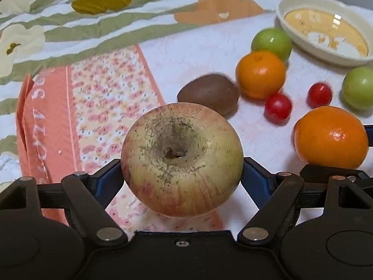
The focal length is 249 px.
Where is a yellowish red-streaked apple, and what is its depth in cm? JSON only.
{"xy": [181, 159], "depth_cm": 12.3}
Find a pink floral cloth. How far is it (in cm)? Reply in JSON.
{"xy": [107, 95], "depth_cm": 29.9}
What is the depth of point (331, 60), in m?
0.296
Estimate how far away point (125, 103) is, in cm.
28.8
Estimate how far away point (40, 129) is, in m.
0.257
